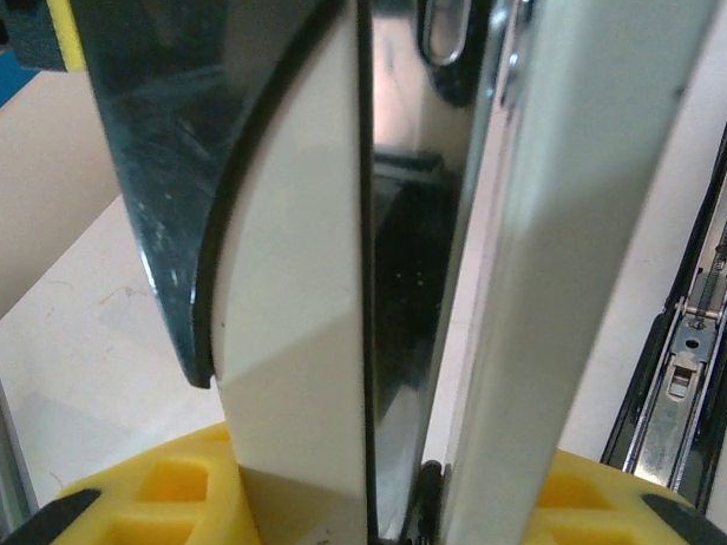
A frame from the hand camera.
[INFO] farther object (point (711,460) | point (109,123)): point (711,460)
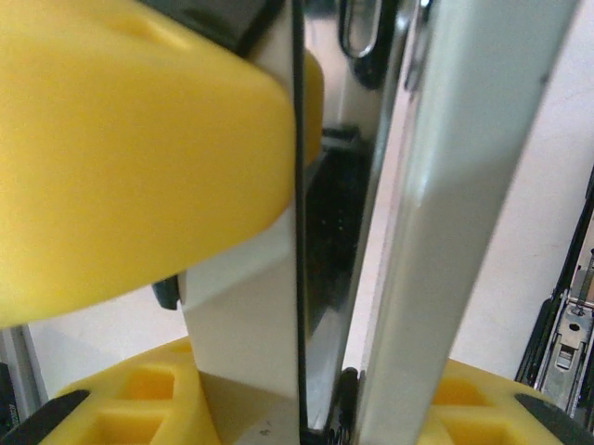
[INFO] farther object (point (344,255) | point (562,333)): point (562,333)
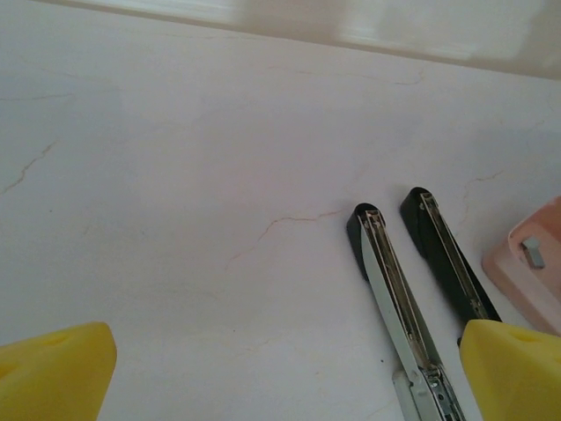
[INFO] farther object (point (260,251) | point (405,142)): point (405,142)
